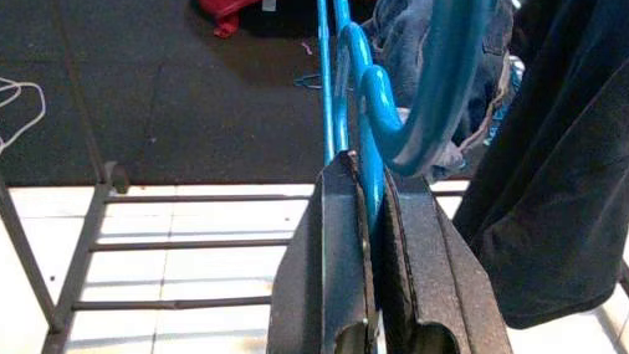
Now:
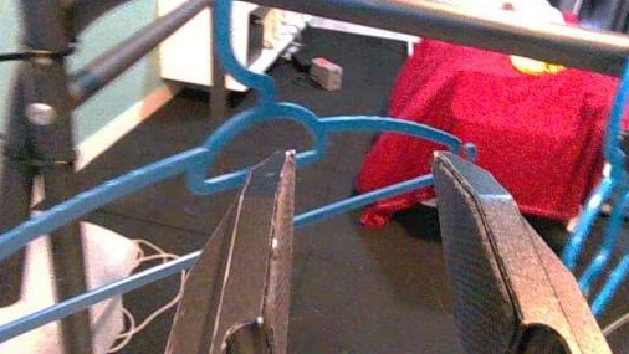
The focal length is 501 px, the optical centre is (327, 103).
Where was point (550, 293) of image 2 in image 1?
on the gripper
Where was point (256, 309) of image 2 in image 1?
on the gripper
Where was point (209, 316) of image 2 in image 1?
on the gripper
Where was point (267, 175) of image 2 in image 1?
on the gripper
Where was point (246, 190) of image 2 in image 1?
on the gripper
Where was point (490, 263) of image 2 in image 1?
on the gripper
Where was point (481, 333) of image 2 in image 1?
on the gripper
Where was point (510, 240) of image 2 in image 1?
on the gripper
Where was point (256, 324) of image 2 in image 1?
on the gripper
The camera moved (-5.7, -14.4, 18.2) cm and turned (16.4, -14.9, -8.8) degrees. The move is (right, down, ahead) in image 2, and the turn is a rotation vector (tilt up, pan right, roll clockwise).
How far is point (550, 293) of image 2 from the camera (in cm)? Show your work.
Match in image 1: it moves with the camera, so can't triangulate
Estimated depth ≈ 7.0 cm
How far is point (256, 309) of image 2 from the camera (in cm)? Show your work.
Match in image 1: it moves with the camera, so can't triangulate
Estimated depth ≈ 6.8 cm
